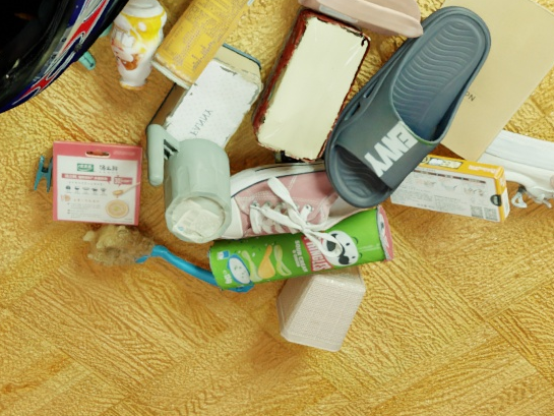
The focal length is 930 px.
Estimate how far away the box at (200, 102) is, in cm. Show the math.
Edge pixels: (237, 48), (166, 149)
True size parallel to the image plane ≈ 15.2 cm
Apparent size = sqrt((237 - 166)^2 + (149 - 48)^2) = 123 px
Distance = focal length * true size / apparent size = 930 * 15.2 / 123 = 114.9 cm
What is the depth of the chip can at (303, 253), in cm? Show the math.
Edge pixels: (210, 270), (390, 230)
True size parallel to the image plane ≈ 24.2 cm
Apparent size = sqrt((390 - 210)^2 + (270 - 230)^2) = 184 px
Distance = focal length * true size / apparent size = 930 * 24.2 / 184 = 122.3 cm
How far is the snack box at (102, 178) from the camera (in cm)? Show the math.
Edge pixels: (52, 183), (141, 183)
True size parallel to the image plane ≈ 11.4 cm
Apparent size = 141 - 52 = 89 px
Distance = focal length * true size / apparent size = 930 * 11.4 / 89 = 119.1 cm
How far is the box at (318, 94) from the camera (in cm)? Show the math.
Edge pixels: (342, 21), (279, 156)
True size parallel to the image plane ≈ 17.5 cm
Apparent size = sqrt((342 - 279)^2 + (156 - 21)^2) = 149 px
Distance = focal length * true size / apparent size = 930 * 17.5 / 149 = 109.2 cm
